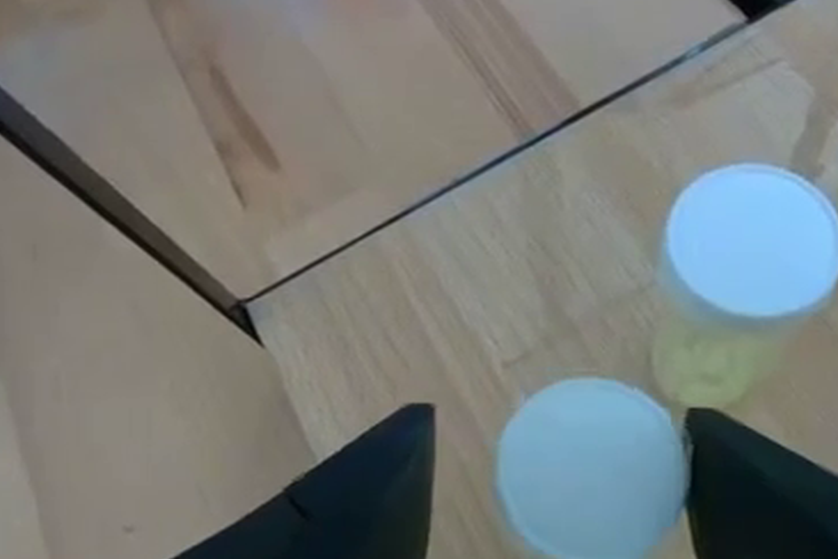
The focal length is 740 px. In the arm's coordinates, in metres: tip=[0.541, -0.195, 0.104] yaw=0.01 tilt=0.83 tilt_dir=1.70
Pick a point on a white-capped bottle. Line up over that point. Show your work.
White-capped bottle: at (596, 475)
Going straight down, the gripper lands at: (562, 444)
Gap right in the image: about 0.005 m
Gap up in the image: about -0.007 m
Image right, in the arm's axes = (cos(yaw), sin(yaw)) = (cos(0.01), sin(0.01)) = (1.000, 0.010)
Image up, in the arm's axes = (-sin(yaw), cos(yaw)) = (-0.010, 1.000)
Move = gap right * image right + gap up * image up = 0.005 * (1.000, 0.010) + (-0.007) * (-0.010, 1.000) = (0.005, -0.007) m
New position = tip + move = (0.541, -0.195) + (0.005, -0.007) = (0.546, -0.202) m
Length of the move = sqrt(0.005^2 + (-0.007)^2) = 0.009 m
Lined up before the move (within 0.02 m)? 0.009 < 0.02, so yes
